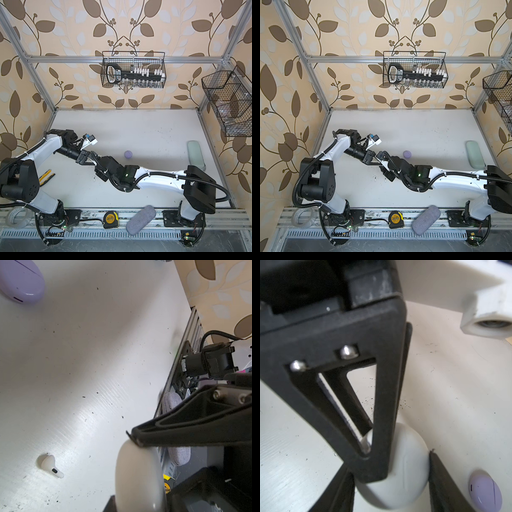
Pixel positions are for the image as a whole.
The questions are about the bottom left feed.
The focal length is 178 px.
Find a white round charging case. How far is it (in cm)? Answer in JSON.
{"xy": [140, 499], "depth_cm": 7.3}
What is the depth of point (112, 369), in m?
0.309
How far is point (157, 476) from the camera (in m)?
0.079
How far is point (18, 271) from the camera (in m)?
0.185
